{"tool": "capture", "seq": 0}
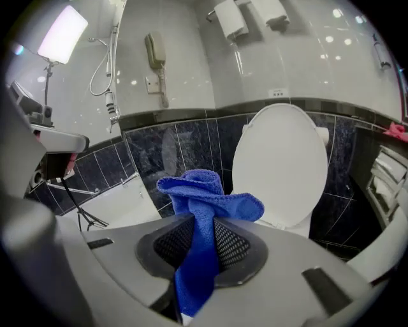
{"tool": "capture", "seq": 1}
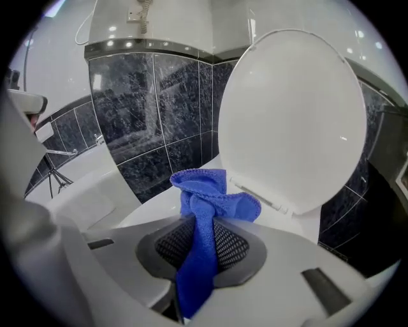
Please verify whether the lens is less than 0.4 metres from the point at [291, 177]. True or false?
True.
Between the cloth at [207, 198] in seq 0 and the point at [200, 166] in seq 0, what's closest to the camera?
The cloth at [207, 198] in seq 0.
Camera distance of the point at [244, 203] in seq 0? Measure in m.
~0.10 metres.
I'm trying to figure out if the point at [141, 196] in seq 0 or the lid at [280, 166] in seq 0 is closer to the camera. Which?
The lid at [280, 166] in seq 0.
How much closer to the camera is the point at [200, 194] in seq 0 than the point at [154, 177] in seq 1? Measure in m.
0.37 metres.
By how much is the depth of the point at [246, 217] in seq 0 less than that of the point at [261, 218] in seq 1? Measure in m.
0.07 metres.
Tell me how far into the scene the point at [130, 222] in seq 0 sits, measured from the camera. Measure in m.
~0.41 metres.
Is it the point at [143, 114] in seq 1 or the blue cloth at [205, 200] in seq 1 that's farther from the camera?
The point at [143, 114] in seq 1.
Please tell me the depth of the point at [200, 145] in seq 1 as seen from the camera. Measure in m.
~0.61 metres.
